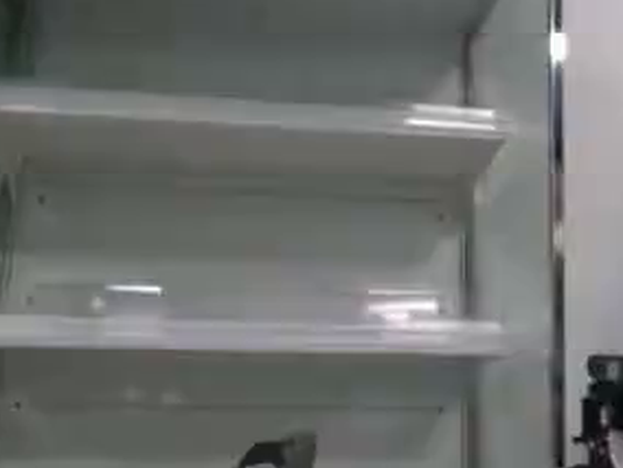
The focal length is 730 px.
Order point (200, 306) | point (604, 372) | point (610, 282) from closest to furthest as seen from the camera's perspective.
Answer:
1. point (604, 372)
2. point (200, 306)
3. point (610, 282)

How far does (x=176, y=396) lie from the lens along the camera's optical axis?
1409 mm

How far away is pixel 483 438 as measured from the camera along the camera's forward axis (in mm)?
1336

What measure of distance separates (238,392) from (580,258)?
0.861 m

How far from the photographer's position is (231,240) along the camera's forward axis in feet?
4.892

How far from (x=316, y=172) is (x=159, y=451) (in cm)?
61.1

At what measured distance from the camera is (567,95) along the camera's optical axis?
69.50 inches

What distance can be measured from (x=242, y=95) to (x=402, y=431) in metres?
0.770

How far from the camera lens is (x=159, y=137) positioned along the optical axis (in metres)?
1.275

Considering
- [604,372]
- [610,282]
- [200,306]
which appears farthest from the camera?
[610,282]

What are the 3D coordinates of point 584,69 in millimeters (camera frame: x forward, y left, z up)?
(1781, -695, 420)

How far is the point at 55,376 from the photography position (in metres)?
1.411

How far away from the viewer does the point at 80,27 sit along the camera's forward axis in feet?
5.228

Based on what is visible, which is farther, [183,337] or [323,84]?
[323,84]

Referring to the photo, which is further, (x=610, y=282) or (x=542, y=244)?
(x=610, y=282)

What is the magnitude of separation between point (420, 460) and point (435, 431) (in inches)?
2.48

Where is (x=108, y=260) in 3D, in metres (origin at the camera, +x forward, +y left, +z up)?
(1.475, 0.384, -0.053)

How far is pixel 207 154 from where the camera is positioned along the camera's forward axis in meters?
1.381

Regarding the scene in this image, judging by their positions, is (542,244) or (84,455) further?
(84,455)

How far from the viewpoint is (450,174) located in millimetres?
1434

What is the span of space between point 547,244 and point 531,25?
382 mm

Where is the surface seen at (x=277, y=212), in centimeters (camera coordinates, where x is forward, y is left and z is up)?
(150.4, 6.3, 4.3)

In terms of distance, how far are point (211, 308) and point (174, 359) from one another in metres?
0.118
